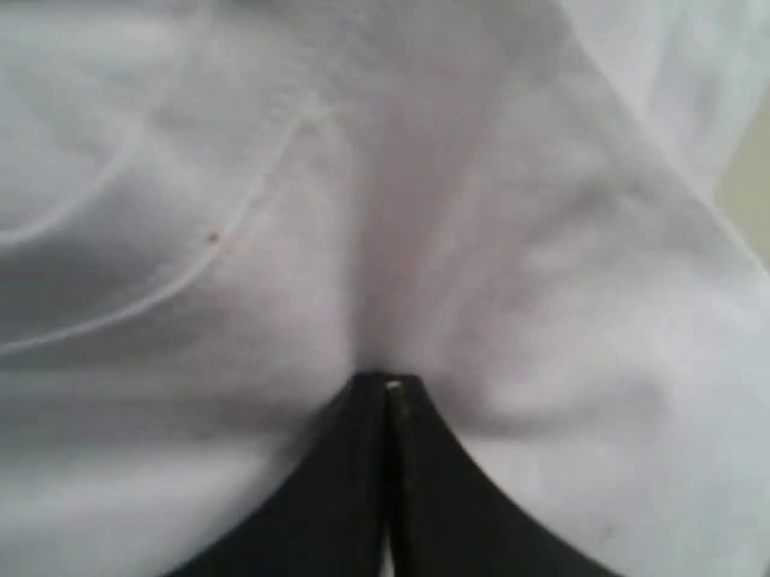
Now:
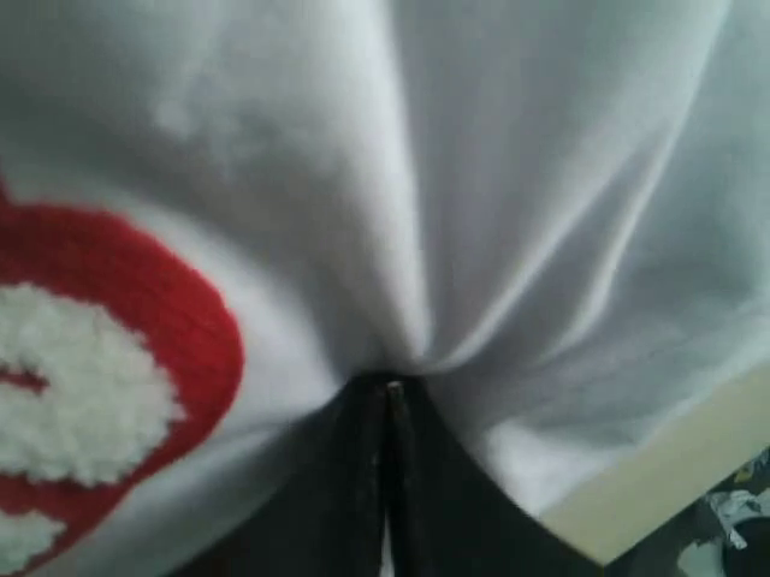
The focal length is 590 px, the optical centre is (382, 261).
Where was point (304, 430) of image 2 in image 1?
moved
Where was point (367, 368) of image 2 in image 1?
moved
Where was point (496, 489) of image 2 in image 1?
on the gripper
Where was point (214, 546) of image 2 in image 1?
on the gripper
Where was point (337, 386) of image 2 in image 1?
moved
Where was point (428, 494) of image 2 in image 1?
on the gripper
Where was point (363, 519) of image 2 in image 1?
on the gripper
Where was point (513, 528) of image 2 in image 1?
on the gripper
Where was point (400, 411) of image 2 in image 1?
on the gripper
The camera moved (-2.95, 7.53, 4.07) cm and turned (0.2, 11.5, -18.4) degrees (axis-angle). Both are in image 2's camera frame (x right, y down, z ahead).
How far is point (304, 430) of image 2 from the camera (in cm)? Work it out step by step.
In image 1: it moved, so can't triangulate
Estimated depth ≈ 11.6 cm
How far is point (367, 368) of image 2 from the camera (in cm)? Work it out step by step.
In image 1: it moved, so can't triangulate
Estimated depth ≈ 11.9 cm
